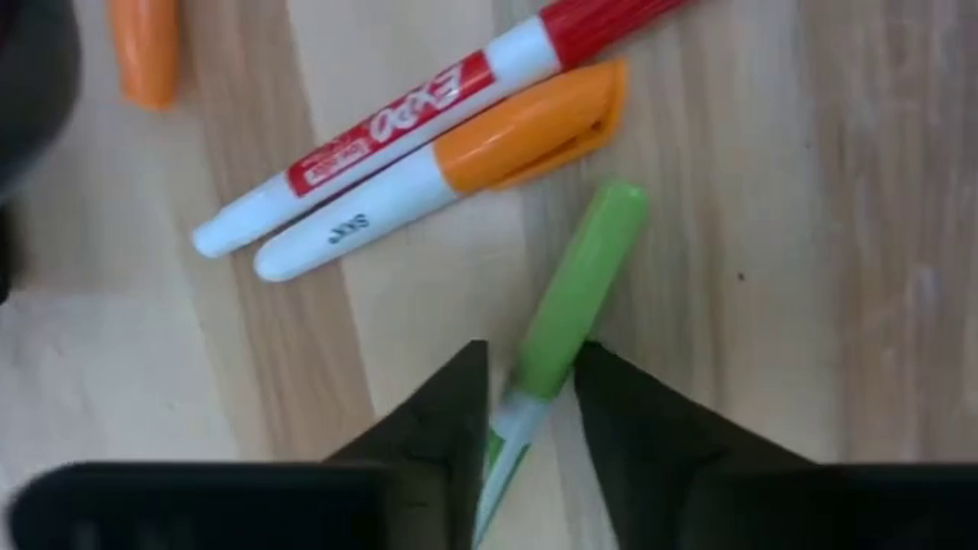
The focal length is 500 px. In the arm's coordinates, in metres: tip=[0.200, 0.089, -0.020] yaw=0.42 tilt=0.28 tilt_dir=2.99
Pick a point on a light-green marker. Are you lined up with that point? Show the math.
Light-green marker: pixel (569, 306)
Spot straight below the gripper: (537, 365)
Gap right in the picture ≈ 0.007 m
Gap up in the picture ≈ 0.016 m
Picture right, in the arm's axes = (cos(yaw), sin(yaw)) = (cos(0.42), sin(0.42)) = (0.913, 0.408)
Picture up, in the arm's axes = (-sin(yaw), cos(yaw)) = (-0.408, 0.913)
Move = gap right * picture right + gap up * picture up = 0.007 * (0.913, 0.408) + 0.016 * (-0.408, 0.913) = (0.000, 0.017) m
Target = tip + move = (0.200, 0.089) + (0.000, 0.017) = (0.200, 0.106) m
Length of the move = sqrt(0.000^2 + 0.017^2) = 0.017 m
Lined up (within 0.02 m)? 0.017 < 0.02, so yes
